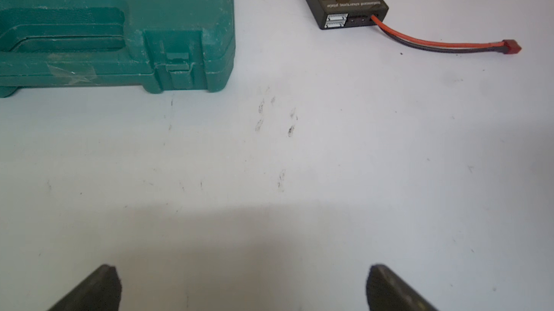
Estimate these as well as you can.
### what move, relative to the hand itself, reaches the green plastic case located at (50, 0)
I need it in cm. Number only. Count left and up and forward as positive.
[13.8, 8.5, 14.1]

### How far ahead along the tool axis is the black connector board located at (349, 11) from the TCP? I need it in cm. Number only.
20.3

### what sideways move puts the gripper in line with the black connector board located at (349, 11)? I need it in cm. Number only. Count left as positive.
-10.1

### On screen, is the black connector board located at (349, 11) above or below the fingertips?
above

